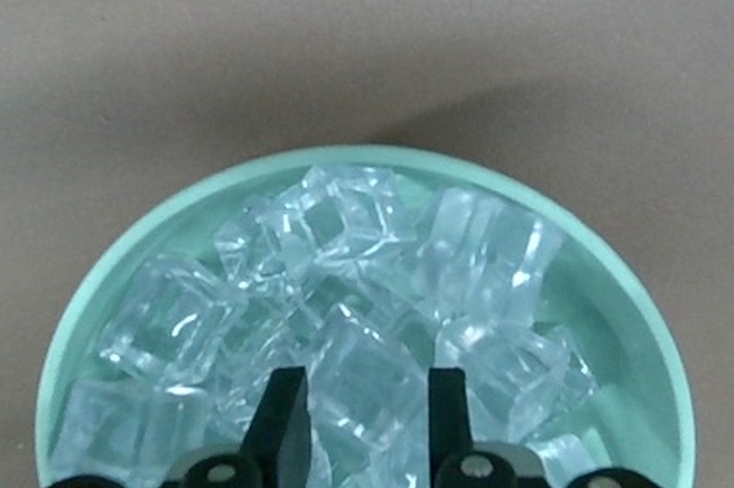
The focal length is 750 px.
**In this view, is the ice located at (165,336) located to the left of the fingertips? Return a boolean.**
True

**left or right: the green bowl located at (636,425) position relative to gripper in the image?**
right

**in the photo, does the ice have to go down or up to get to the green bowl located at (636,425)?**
down

